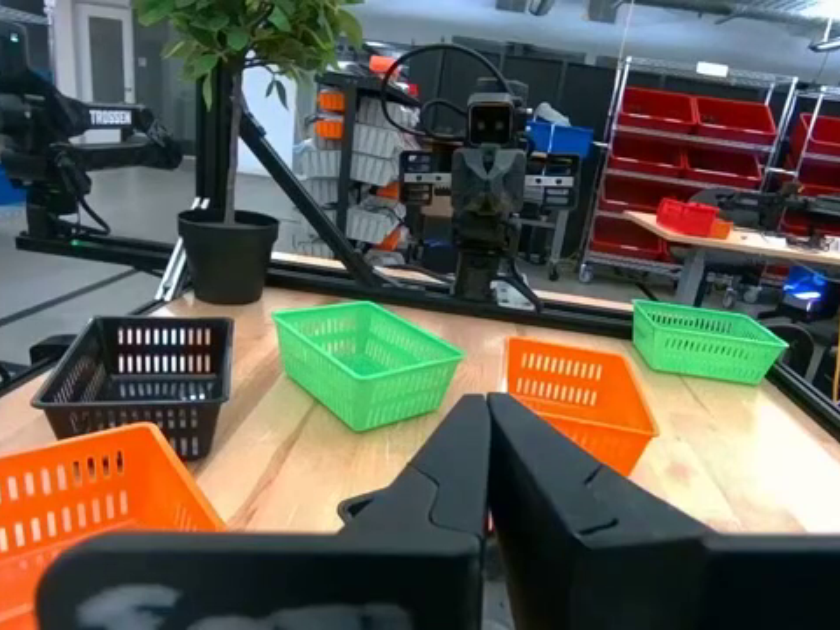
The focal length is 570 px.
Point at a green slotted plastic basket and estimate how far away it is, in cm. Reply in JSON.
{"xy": [387, 392], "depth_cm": 43.6}
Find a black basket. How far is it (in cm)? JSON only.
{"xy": [142, 370], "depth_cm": 47.8}
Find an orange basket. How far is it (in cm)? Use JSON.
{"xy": [574, 385], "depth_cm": 52.8}
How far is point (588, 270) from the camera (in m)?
3.971
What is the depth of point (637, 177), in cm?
372.6
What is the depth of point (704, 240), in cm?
233.4
